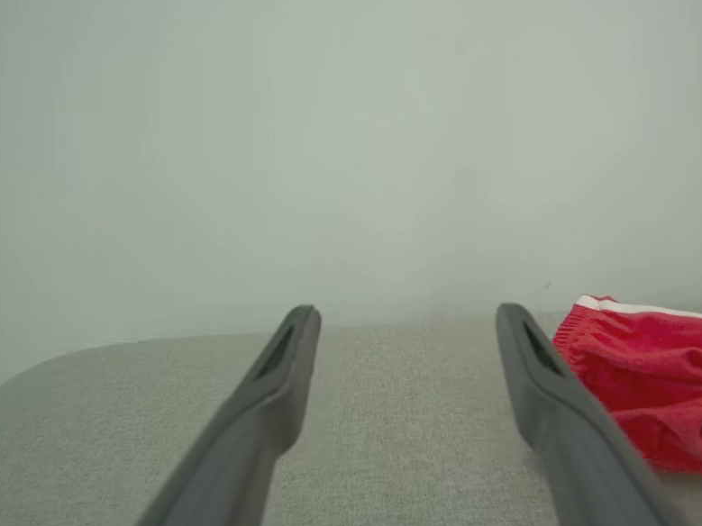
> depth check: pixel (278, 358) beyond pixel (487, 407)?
no
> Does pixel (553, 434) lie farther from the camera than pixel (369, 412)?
no
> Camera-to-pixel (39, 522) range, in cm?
About 25.7 cm.
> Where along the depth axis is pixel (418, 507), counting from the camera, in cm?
About 22.8 cm from the camera.
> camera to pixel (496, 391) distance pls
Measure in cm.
The camera is 30.7 cm from pixel (496, 391).
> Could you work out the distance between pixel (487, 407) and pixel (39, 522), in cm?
approx 27.8 cm
